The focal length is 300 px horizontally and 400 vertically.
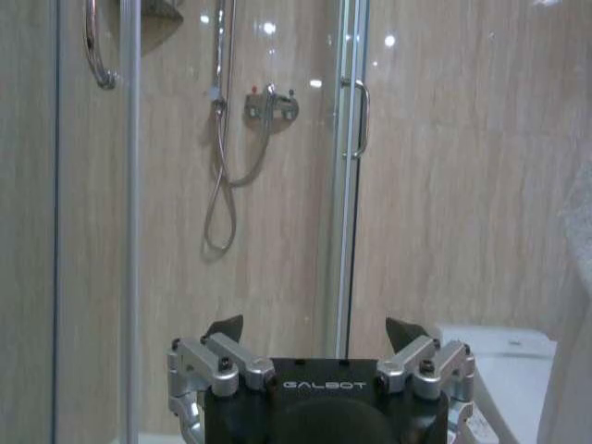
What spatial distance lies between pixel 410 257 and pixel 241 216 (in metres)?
0.71

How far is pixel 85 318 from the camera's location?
1005 millimetres

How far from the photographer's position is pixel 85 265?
1008mm

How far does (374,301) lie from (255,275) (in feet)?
1.64

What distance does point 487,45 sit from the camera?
1251mm

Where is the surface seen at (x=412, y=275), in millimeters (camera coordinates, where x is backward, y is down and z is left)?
(-1265, 162, -464)

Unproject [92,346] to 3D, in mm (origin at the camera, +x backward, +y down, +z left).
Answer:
(-1048, 324, 738)

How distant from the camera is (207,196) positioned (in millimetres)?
1210

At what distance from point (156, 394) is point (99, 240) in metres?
0.52

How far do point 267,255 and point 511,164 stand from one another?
1079 mm

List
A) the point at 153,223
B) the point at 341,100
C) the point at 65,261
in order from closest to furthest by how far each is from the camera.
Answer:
the point at 65,261, the point at 341,100, the point at 153,223

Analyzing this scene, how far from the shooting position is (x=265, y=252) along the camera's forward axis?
1.23m

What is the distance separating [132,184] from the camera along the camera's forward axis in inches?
18.25

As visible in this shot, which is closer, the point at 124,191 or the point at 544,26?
the point at 124,191

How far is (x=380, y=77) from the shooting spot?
124.2 centimetres

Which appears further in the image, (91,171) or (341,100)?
(91,171)

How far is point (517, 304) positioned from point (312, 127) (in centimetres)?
105.7

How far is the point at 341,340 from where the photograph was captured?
834 mm

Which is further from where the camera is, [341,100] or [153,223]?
[153,223]

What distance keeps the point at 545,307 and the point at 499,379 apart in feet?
1.98

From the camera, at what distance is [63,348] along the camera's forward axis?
42.5 centimetres

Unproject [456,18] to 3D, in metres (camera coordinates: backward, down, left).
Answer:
(-1.239, -0.638, -0.638)

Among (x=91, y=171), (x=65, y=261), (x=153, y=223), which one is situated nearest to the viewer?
(x=65, y=261)
